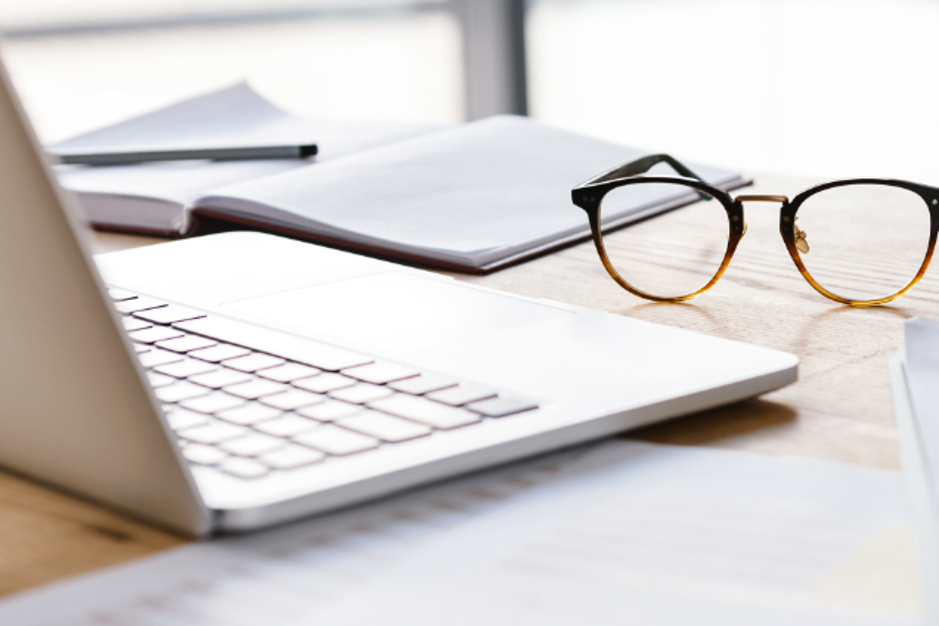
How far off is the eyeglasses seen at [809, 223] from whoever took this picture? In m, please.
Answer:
0.691 meters
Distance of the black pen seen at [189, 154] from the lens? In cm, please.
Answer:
77.8 centimeters
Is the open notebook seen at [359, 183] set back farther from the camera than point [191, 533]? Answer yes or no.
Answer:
Yes
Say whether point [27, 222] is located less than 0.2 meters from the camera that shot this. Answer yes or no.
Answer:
No
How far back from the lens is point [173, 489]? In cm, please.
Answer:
39.1 centimeters
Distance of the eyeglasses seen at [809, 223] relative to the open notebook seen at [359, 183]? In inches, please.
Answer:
7.4 inches
